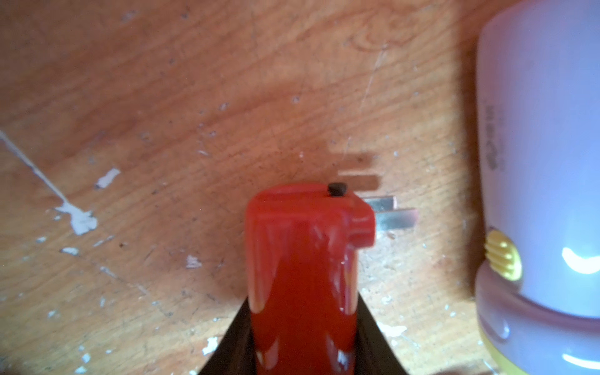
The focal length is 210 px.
(1) Of the spot at pixel (82, 320) and the spot at pixel (475, 354), which has the smaller depth?
Solution: The spot at pixel (82, 320)
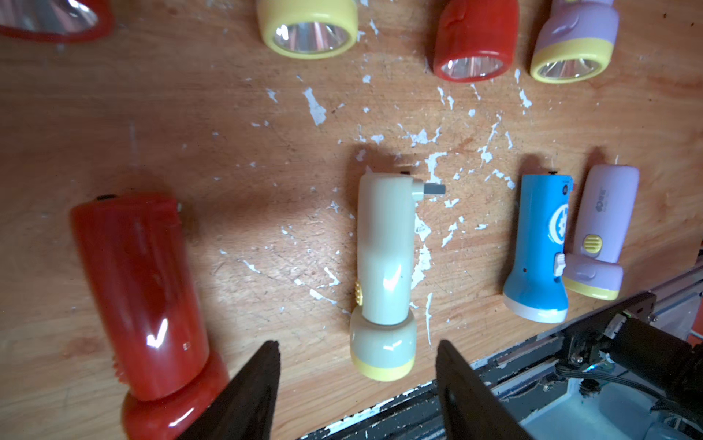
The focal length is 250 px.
(2) Of the pale green flashlight at pixel (384, 244) and the red flashlight at pixel (136, 289), which has the smaller depth?
Solution: The red flashlight
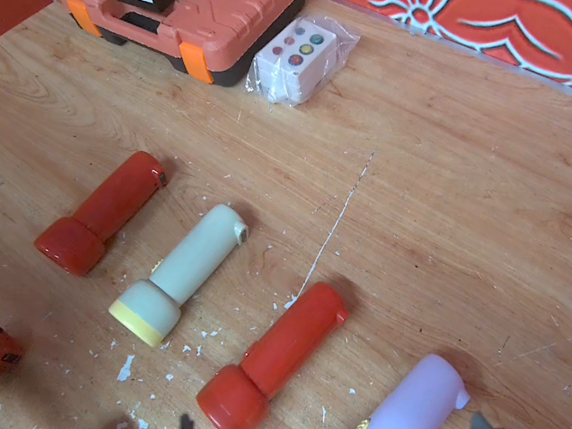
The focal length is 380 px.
(3) Of the lilac flashlight at pixel (391, 420) and the spot at pixel (527, 274), which has the smaller depth?
Solution: The lilac flashlight at pixel (391, 420)
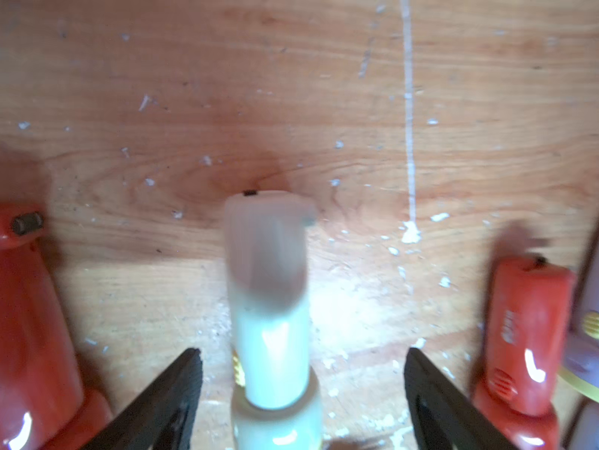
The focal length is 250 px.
(4) Of the pale green flashlight at pixel (267, 351) and the spot at pixel (407, 248), which has the smaller depth?
Solution: The pale green flashlight at pixel (267, 351)
